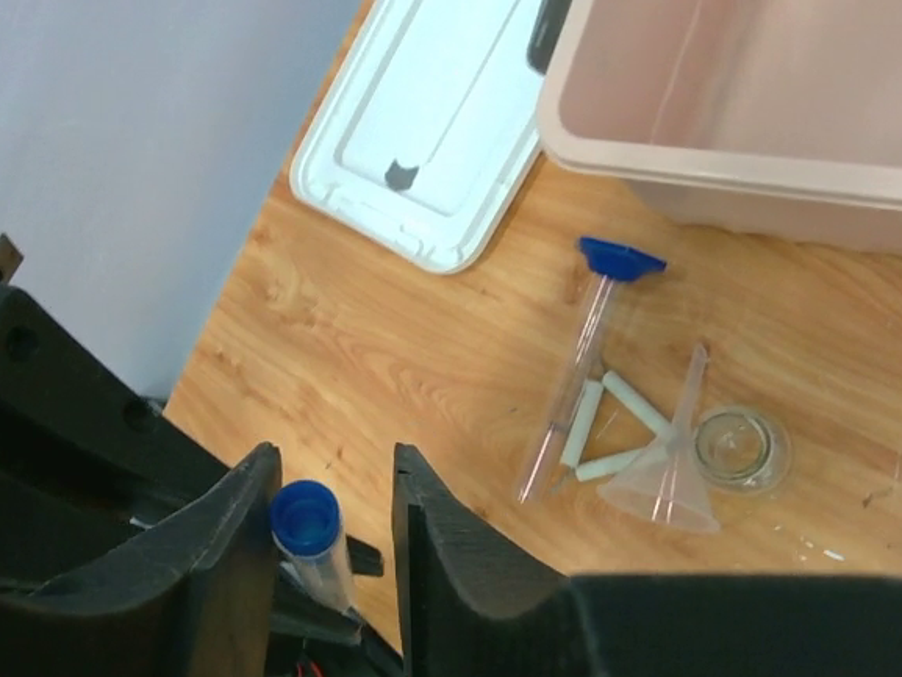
Along the camera's depth axis, the blue cap @ [304, 518] relative to the white lid @ [427, 141] is closer.
Vertical direction in the photo, the blue cap @ [304, 518] to the white lid @ [427, 141]: up.
Direction to move the gripper sideways, away from the white lid @ [427, 141]: left.
To be horizontally centred in the photo, the blue cap @ [304, 518] would need to move right.
